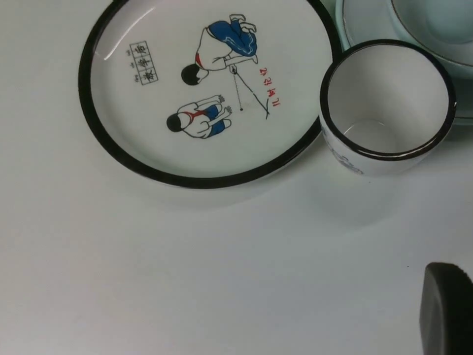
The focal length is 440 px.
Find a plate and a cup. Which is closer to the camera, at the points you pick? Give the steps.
Plate: pixel (203, 70), depth: about 33.6 cm
Cup: pixel (387, 88), depth: about 28.1 cm
Comparison: 28.1 < 33.6
Closer: cup
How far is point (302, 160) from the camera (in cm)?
32.0
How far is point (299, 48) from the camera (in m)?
0.34
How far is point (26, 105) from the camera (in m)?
0.33
